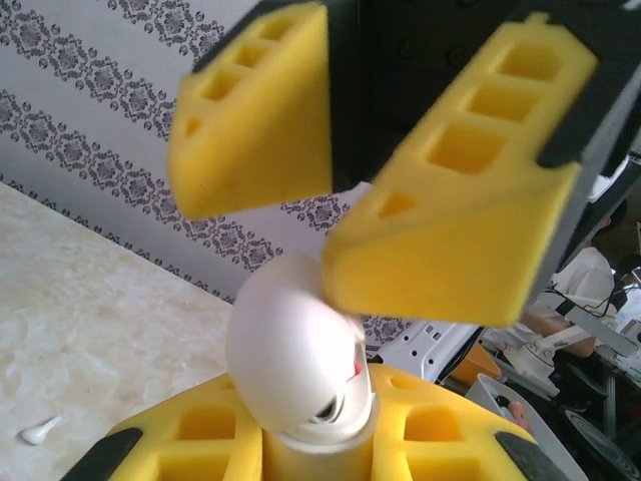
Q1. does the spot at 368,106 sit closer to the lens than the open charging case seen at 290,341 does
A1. nope

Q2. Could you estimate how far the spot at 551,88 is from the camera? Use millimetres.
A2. 66 mm

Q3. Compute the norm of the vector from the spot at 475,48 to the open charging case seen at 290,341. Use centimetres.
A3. 9.2 cm

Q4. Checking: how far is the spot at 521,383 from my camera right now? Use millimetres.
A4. 1246 mm

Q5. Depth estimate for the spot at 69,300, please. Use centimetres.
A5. 46.9 cm

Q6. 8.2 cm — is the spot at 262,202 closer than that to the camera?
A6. nope

